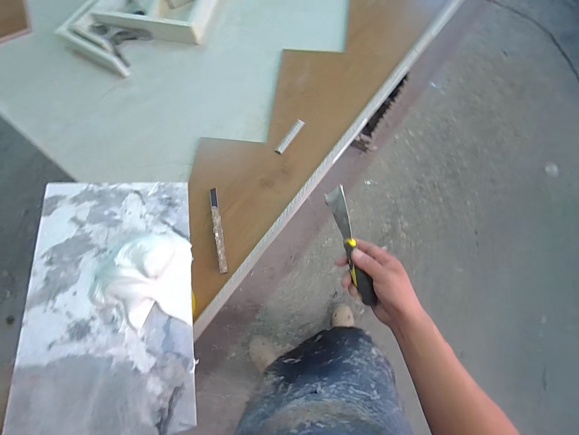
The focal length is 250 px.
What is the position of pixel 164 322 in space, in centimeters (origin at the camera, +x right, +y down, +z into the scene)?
(-13.7, 11.5, 26.9)

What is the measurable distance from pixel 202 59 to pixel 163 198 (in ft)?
1.776

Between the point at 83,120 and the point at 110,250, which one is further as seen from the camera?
the point at 83,120

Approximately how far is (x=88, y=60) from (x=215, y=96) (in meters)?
0.367

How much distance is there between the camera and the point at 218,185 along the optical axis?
555 mm

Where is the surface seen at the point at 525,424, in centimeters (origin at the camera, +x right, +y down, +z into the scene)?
(122.9, 107.9, 127.9)

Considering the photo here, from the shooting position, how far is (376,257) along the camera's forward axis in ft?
1.326

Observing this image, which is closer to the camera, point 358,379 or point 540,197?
point 358,379

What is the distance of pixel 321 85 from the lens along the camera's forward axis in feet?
1.997

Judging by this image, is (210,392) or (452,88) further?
(452,88)

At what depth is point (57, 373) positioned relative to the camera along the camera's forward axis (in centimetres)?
23.0

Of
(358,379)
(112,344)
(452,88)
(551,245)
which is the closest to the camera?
(112,344)

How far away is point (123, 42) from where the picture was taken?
0.674 meters

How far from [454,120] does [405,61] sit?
125.9 centimetres

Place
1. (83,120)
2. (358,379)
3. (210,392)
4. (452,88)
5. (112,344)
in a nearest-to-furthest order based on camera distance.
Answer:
(112,344) → (358,379) → (83,120) → (210,392) → (452,88)

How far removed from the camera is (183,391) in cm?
25.2

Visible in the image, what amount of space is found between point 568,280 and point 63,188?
208.8cm

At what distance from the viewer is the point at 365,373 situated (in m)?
0.577

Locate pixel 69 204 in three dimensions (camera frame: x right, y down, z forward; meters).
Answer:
(-0.257, -0.016, 0.287)

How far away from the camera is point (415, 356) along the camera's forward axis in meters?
0.345

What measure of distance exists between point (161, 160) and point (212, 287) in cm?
33.1

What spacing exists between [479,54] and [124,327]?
2.357 m

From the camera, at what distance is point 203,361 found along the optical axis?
1258 millimetres
